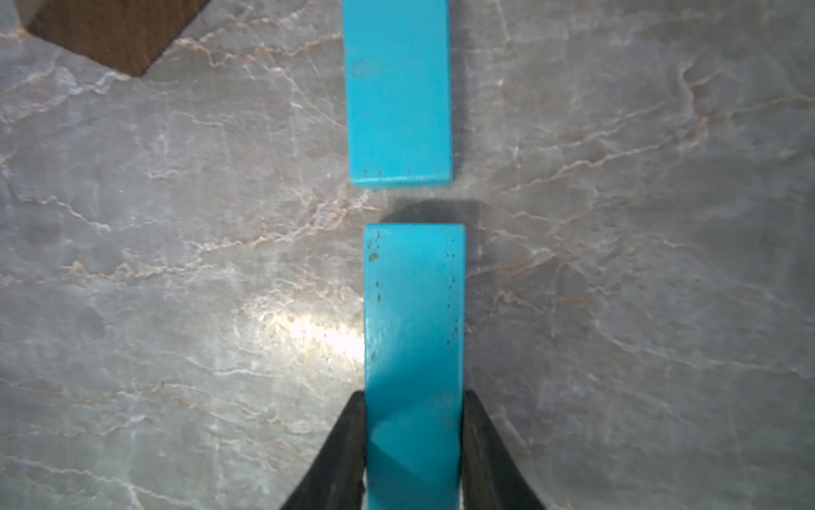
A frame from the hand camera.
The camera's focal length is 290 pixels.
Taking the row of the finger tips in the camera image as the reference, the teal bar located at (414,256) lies above it.
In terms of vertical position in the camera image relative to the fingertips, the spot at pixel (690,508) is further down.
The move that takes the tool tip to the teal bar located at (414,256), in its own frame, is 0.001 m to the right, 0.051 m up and 0.008 m forward.
